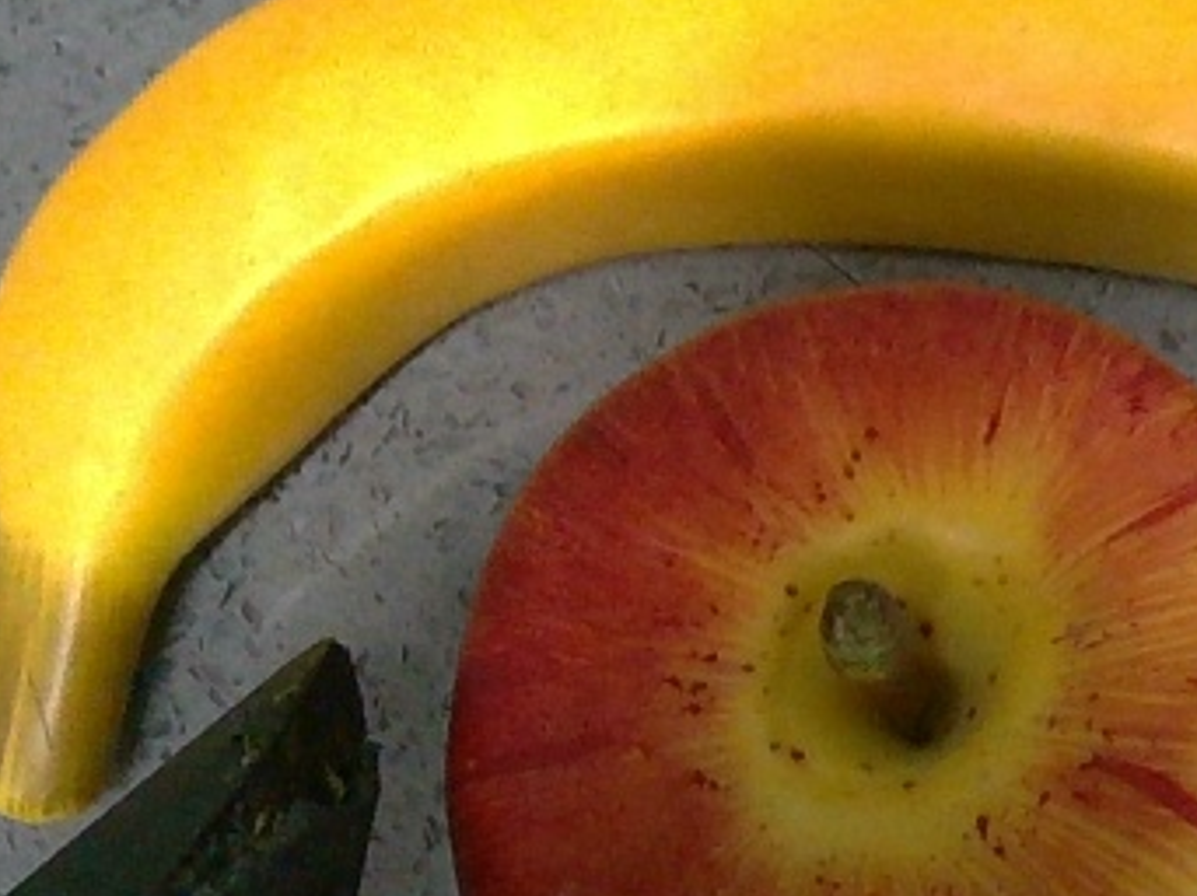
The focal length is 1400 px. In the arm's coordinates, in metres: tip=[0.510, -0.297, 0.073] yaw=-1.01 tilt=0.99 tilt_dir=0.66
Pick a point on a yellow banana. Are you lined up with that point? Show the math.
Yellow banana: pixel (834, 113)
Going straight down, the gripper lands at: (916, 657)
Gap right in the picture ≈ -0.007 m
Gap up in the picture ≈ 0.056 m
Picture right, in the arm's axes = (cos(yaw), sin(yaw)) = (cos(-1.01), sin(-1.01)) = (0.532, -0.847)
Picture up, in the arm's axes = (-sin(yaw), cos(yaw)) = (0.847, 0.532)
Move = gap right × picture right + gap up × picture up = -0.007 × (0.532, -0.847) + 0.056 × (0.847, 0.532) = (0.044, 0.036) m
New position = tip + move = (0.510, -0.297) + (0.044, 0.036) = (0.554, -0.261) m
Length of the move = √(0.044² + 0.036²) = 0.057 m
Lined up (within 0.02 m)? 0.057 ≥ 0.02, so no
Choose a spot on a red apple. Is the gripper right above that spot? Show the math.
Red apple: pixel (918, 729)
Going straight down, the gripper lands at: (916, 657)
Gap right in the picture ≈ 0.001 m
Gap up in the picture ≈ -0.008 m
Picture right, in the arm's axes = (cos(yaw), sin(yaw)) = (cos(-1.01), sin(-1.01)) = (0.532, -0.847)
Picture up, in the arm's axes = (-sin(yaw), cos(yaw)) = (0.847, 0.532)
Move = gap right × picture right + gap up × picture up = 0.001 × (0.532, -0.847) + (-0.008) × (0.847, 0.532) = (-0.006, -0.005) m
New position = tip + move = (0.510, -0.297) + (-0.006, -0.005) = (0.504, -0.302) m
Length of the move = √((-0.006)² + (-0.005)²) = 0.008 m
Lined up (within 0.02 m)? 0.008 < 0.02, so yes
